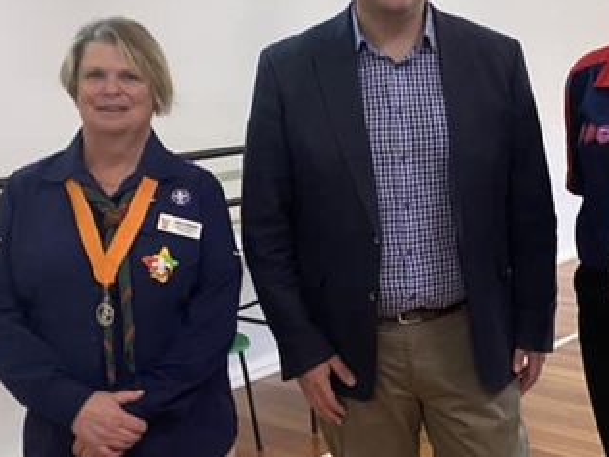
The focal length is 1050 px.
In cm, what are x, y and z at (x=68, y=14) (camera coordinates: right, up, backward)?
(-83, 76, -387)

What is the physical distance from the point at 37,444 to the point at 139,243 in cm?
40

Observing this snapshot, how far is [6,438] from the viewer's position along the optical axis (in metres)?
3.84

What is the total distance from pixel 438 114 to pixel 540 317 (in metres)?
0.43

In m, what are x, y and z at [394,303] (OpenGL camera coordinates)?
(0.16, -0.13, -1.86)

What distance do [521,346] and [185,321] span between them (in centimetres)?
62

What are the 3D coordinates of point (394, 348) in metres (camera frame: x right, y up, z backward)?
(0.16, -0.21, -1.87)

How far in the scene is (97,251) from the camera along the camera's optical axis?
6.21ft

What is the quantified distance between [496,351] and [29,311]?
2.71 feet

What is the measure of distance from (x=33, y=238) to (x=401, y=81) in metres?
0.69

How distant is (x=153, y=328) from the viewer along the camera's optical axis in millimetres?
1914

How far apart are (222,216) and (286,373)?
0.31 meters

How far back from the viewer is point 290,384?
4370 mm

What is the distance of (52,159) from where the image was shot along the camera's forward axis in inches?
78.2

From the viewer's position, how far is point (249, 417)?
4.09 m

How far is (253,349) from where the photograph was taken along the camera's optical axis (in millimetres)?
4589

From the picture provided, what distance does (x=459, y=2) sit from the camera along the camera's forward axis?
5.61 meters

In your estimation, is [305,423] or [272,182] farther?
[305,423]

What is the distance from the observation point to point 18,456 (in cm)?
388

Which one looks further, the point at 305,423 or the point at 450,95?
the point at 305,423
